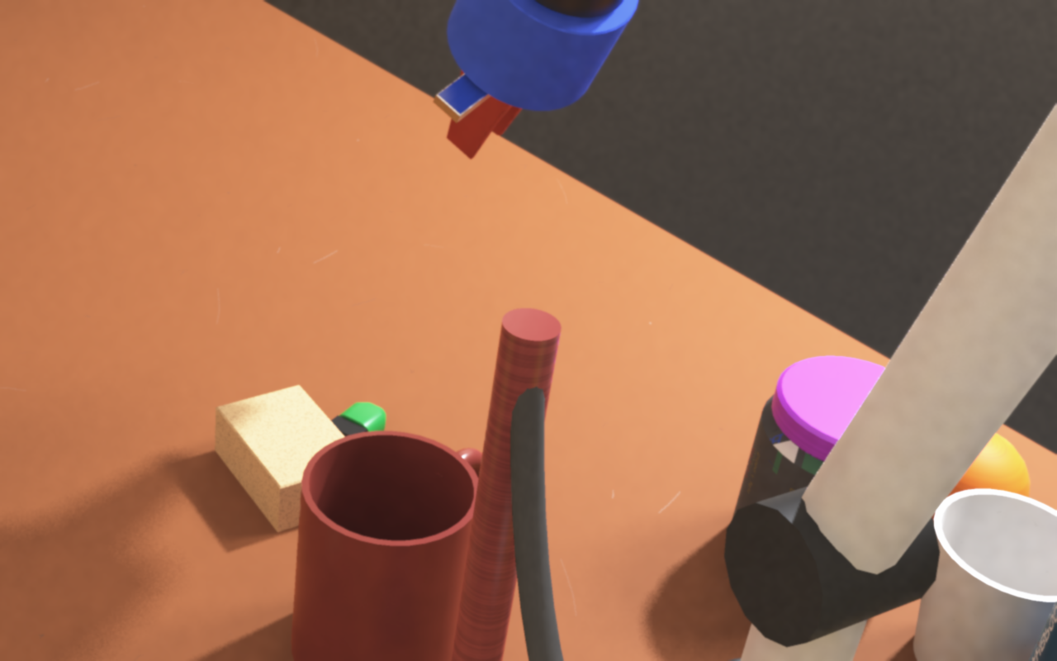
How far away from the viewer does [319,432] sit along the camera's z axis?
71.8cm

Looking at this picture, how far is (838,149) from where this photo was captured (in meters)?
3.37

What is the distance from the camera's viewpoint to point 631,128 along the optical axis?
3302 mm

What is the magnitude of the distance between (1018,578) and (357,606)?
12.82 inches

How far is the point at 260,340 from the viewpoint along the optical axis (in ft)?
2.73

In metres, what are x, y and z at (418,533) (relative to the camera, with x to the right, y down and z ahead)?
(-0.050, 0.093, 0.646)

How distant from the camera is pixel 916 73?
3878 millimetres

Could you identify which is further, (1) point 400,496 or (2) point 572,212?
(2) point 572,212

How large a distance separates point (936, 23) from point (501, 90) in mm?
3923

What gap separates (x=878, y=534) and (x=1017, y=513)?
209mm

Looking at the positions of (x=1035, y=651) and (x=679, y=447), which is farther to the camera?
(x=679, y=447)

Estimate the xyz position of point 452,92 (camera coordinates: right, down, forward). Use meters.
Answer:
(-0.034, -0.108, 0.637)

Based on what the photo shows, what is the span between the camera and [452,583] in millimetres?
589

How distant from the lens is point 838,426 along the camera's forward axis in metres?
0.66

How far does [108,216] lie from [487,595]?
1.816 ft

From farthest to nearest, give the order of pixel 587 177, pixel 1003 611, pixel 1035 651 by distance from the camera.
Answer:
pixel 587 177, pixel 1003 611, pixel 1035 651

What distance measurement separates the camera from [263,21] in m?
1.25
